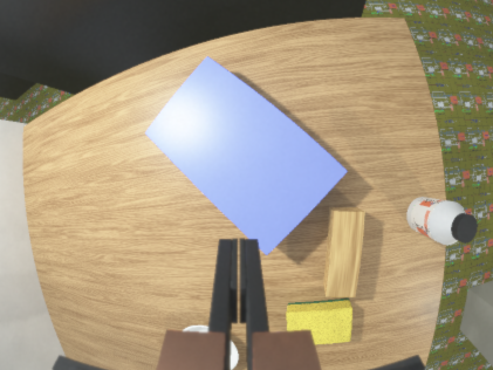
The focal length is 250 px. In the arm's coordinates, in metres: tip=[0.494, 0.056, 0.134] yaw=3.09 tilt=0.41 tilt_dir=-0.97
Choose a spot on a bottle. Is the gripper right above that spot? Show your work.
Bottle: pixel (442, 220)
Going straight down, the gripper lands at: (277, 210)
Offset right in the picture ≈ 0.191 m
Offset up in the picture ≈ -0.006 m
Picture right, in the arm's axes = (cos(yaw), sin(yaw)) = (cos(3.09), sin(3.09)) = (-0.999, 0.052)
Picture up, in the arm's axes = (-sin(yaw), cos(yaw)) = (-0.052, -0.999)
Move = offset right * picture right + offset up * picture up = 0.191 * (-0.999, 0.052) + (-0.006) * (-0.052, -0.999) = (-0.190, 0.016) m
New position = tip + move = (0.494, 0.056) + (-0.190, 0.016) = (0.304, 0.072) m
Length of the move = sqrt((-0.190)^2 + 0.016^2) = 0.191 m
Lined up (within 0.02 m)? 0.191 >= 0.02, so no
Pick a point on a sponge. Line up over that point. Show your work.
Sponge: pixel (322, 320)
Going straight down, the gripper lands at: (277, 210)
Offset right in the picture ≈ 0.067 m
Offset up in the picture ≈ -0.158 m
Picture right, in the arm's axes = (cos(yaw), sin(yaw)) = (cos(3.09), sin(3.09)) = (-0.999, 0.052)
Picture up, in the arm's axes = (-sin(yaw), cos(yaw)) = (-0.052, -0.999)
Move = offset right * picture right + offset up * picture up = 0.067 * (-0.999, 0.052) + (-0.158) * (-0.052, -0.999) = (-0.059, 0.161) m
New position = tip + move = (0.494, 0.056) + (-0.059, 0.161) = (0.435, 0.217) m
Length of the move = sqrt((-0.059)^2 + 0.161^2) = 0.171 m
Lined up before the move (within 0.02 m)? 0.171 >= 0.02, so no
